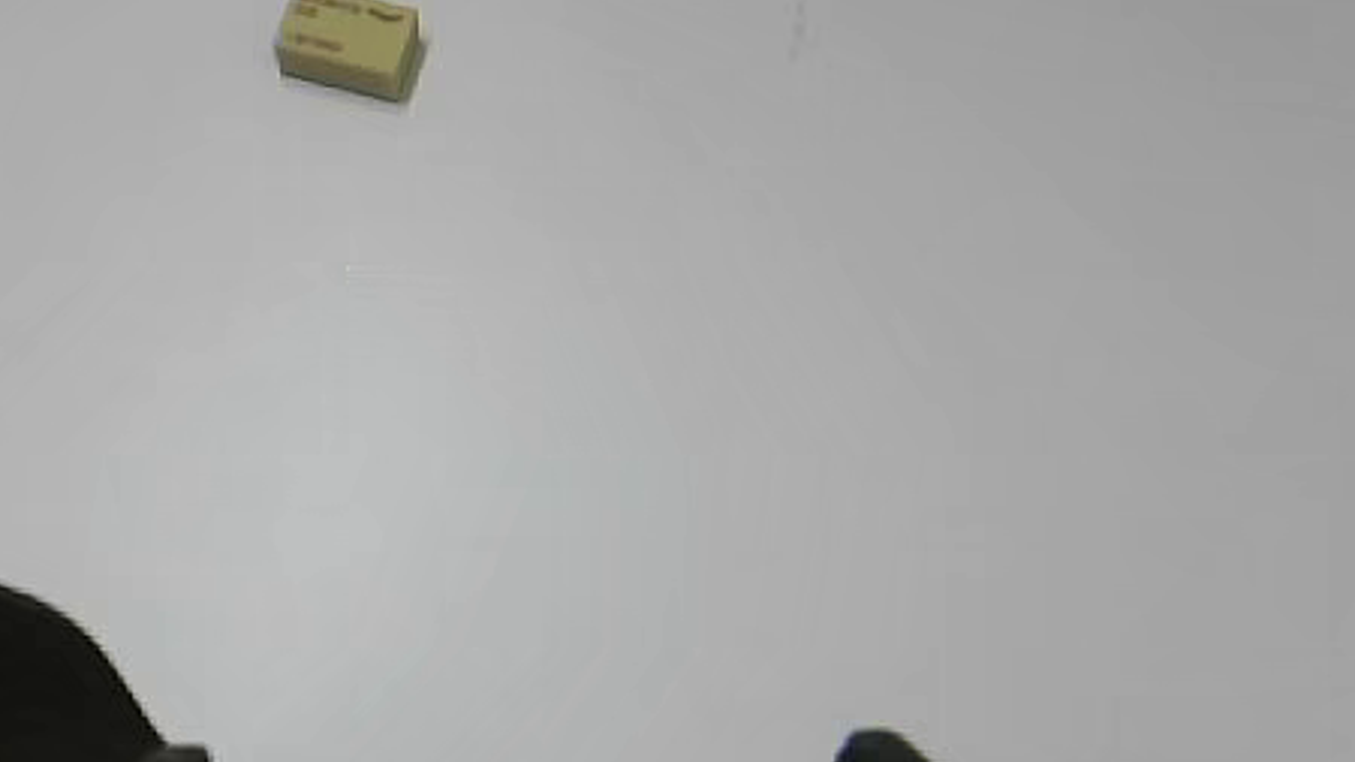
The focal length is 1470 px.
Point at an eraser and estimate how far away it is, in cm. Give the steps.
Location: (344, 40)
Opposite edges: (281, 25), (416, 57)
Apparent size = sqrt((416 - 281)**2 + (57 - 25)**2) = 139 px
True size ~ 3.4 cm
Depth = focal length * true size / apparent size = 1470 * 3.4 / 139 = 36.0 cm
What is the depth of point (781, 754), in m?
0.314
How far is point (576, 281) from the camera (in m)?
0.352
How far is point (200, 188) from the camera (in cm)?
36.0
